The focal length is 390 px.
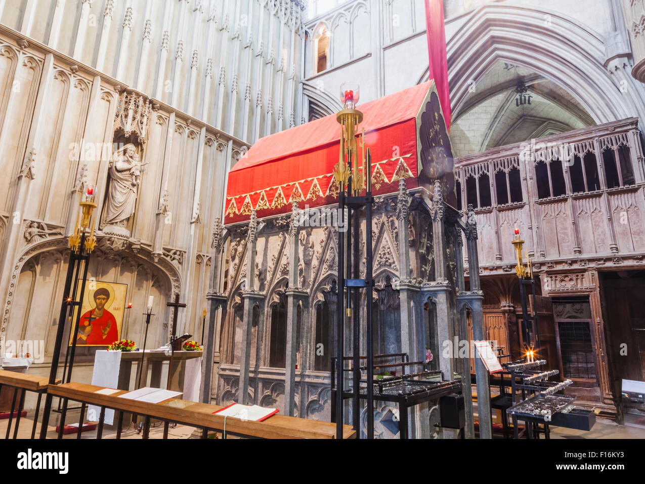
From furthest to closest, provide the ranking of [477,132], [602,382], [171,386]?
[477,132] > [602,382] > [171,386]

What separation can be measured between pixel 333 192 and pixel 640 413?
8.87m

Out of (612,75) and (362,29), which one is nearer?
(612,75)

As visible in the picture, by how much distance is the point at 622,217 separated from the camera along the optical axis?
28.7ft

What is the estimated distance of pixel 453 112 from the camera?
12739 mm

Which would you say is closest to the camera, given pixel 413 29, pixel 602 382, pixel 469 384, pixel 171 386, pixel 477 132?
pixel 469 384

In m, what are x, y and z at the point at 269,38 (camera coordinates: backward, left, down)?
(-13.91, 1.91, -7.29)

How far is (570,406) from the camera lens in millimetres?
3228

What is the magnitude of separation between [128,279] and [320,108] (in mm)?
9264

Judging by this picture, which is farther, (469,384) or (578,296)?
(578,296)

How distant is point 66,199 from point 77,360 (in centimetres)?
338

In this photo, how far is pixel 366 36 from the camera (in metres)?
14.0

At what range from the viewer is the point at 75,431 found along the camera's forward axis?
5.58 metres

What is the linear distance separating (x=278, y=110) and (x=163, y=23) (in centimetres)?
434

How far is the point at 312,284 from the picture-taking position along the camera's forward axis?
15.6 ft

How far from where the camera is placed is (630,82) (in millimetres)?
9151

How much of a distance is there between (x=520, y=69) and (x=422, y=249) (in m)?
12.4

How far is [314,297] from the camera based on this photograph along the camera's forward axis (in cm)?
469

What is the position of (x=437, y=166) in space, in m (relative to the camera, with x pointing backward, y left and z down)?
(-4.97, -1.47, -0.97)

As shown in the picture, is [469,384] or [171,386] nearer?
[469,384]

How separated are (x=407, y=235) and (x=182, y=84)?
9552 mm

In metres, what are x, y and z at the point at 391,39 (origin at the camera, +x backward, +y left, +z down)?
(-13.18, -2.35, -6.88)

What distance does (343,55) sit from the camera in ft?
47.2
